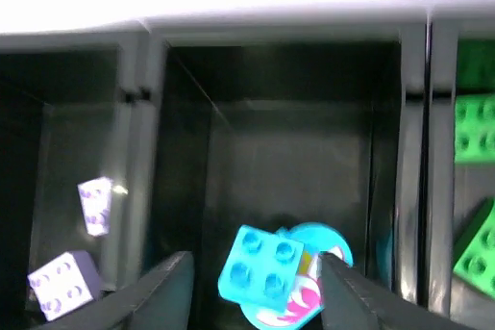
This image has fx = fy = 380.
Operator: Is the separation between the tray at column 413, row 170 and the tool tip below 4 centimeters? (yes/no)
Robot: no
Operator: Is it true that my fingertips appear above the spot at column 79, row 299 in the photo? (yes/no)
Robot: yes
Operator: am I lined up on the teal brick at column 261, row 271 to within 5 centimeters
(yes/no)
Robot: yes
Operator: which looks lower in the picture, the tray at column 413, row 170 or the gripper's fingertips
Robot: the gripper's fingertips
